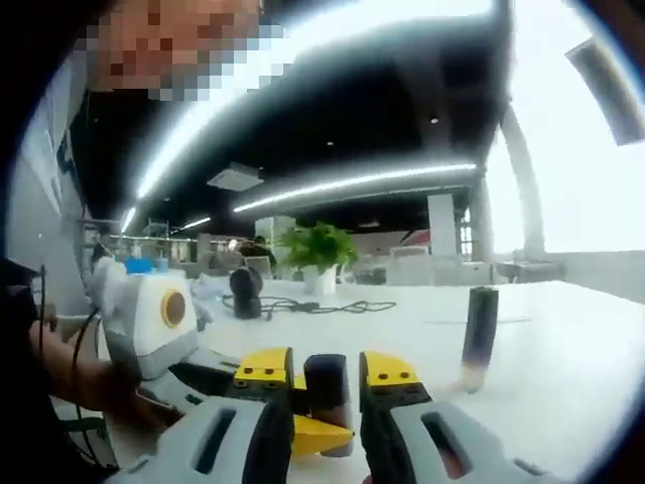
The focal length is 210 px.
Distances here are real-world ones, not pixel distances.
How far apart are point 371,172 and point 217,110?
304.2 cm

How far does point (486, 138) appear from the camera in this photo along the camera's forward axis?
2490mm

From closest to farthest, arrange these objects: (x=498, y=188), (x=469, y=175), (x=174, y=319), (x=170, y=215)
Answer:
(x=174, y=319) < (x=498, y=188) < (x=469, y=175) < (x=170, y=215)

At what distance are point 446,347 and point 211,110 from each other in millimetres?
3092

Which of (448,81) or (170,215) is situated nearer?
(448,81)

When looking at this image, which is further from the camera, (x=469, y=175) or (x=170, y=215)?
(x=170, y=215)

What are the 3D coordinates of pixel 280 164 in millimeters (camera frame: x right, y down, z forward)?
(-986, -1562, 3722)

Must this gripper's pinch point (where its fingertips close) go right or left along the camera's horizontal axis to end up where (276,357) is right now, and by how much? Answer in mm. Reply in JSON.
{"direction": "left", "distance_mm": 38}

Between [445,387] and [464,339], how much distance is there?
0.590 feet

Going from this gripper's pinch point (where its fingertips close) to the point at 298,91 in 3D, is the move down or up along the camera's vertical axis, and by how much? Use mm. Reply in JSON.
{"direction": "up", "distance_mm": 1888}

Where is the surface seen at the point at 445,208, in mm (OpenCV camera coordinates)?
(2831, -1007, 4809)

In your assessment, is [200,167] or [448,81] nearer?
[448,81]

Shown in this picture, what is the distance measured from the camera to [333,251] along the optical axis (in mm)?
893

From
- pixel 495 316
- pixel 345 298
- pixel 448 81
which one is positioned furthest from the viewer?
pixel 448 81

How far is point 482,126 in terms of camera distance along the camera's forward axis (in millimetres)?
2223

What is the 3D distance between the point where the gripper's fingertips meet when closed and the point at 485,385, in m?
0.208

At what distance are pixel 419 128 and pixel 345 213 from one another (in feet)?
10.110

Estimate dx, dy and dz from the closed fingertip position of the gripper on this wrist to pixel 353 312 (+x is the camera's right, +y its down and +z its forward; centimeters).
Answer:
(4.8, 13.6, 49.3)

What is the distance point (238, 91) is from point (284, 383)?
2.739 metres

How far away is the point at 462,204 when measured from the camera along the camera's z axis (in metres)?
4.766

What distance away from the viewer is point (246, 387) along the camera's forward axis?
67 millimetres

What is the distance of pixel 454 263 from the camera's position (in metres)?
1.230

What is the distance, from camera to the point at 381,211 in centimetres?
519.9

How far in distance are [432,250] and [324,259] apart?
184.09 inches

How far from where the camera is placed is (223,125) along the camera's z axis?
2.397 m

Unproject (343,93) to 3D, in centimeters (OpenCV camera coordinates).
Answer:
(11.5, -182.9, 204.8)

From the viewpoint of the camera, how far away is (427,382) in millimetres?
212
